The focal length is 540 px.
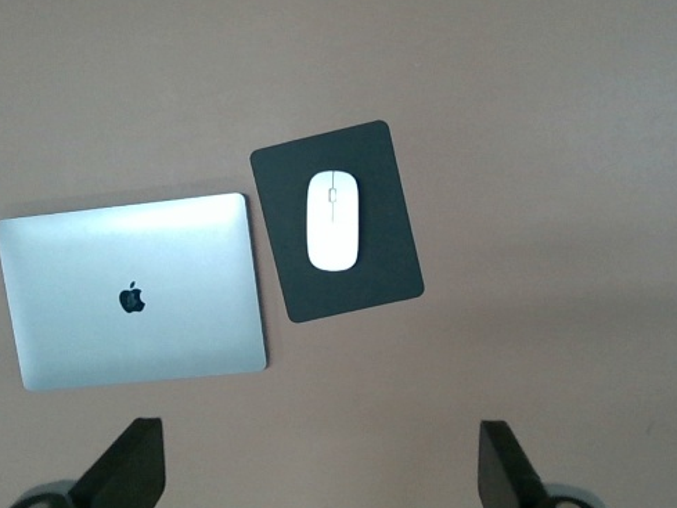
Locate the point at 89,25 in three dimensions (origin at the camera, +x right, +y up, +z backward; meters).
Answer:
(-0.287, 0.264, -0.619)

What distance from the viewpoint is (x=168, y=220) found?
0.631m

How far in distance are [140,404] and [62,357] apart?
0.110m

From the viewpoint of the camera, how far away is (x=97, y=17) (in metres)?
0.617

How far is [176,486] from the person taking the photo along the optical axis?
677 millimetres

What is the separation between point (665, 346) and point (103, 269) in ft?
2.193

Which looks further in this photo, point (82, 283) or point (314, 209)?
point (82, 283)

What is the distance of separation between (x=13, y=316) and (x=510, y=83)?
649 millimetres

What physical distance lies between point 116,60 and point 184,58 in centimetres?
8.0

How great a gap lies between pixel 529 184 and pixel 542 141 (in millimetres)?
50

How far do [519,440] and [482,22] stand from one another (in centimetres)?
48.9

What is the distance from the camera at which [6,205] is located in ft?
2.133

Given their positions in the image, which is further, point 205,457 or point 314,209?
point 205,457

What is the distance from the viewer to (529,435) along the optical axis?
63.8 cm

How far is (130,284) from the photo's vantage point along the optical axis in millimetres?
643

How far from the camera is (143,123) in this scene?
24.69 inches

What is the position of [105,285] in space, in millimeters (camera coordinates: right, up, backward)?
(-276, -38, -646)

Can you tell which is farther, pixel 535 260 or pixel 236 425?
pixel 236 425

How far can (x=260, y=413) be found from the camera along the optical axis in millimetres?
658

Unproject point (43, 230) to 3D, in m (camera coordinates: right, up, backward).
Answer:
(-0.350, 0.028, -0.644)

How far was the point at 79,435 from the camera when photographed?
67.7 centimetres
